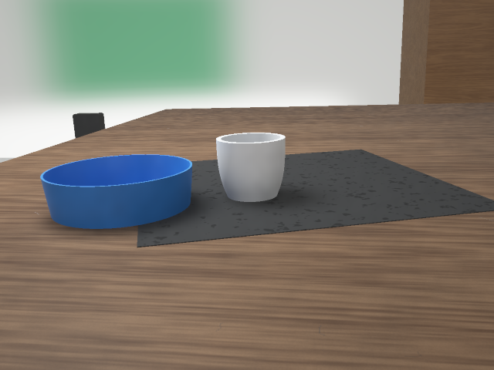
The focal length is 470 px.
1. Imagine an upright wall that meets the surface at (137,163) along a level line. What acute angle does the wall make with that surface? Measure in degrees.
6
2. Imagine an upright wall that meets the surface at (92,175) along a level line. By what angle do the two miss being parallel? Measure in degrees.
6
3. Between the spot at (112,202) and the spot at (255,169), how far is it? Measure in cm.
11.5
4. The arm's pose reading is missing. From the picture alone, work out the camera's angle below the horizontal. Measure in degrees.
15
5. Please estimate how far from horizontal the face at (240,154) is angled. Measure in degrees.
89
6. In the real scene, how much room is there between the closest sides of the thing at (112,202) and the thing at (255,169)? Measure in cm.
2.2
